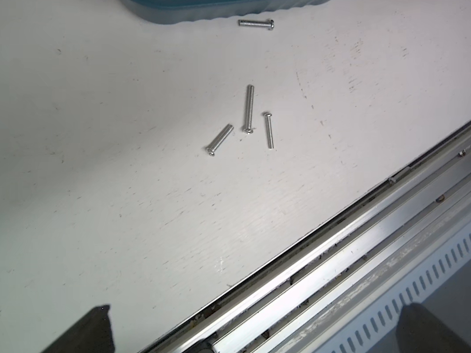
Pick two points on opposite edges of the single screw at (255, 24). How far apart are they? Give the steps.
Physical span ≈ 3.5 cm
Opposite edges: (238, 24), (274, 24)
Apparent span = 274 - 238 = 36 px
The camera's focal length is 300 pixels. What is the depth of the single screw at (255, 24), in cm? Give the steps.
Distance from the camera = focal length × physical span / apparent span = 300 × 3.5 / 36 = 29.2 cm
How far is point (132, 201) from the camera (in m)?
0.258
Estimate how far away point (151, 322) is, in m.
0.263
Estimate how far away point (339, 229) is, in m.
0.320
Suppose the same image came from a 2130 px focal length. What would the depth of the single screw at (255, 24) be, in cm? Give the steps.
Distance from the camera = focal length × physical span / apparent span = 2130 × 3.5 / 36 = 207.1 cm
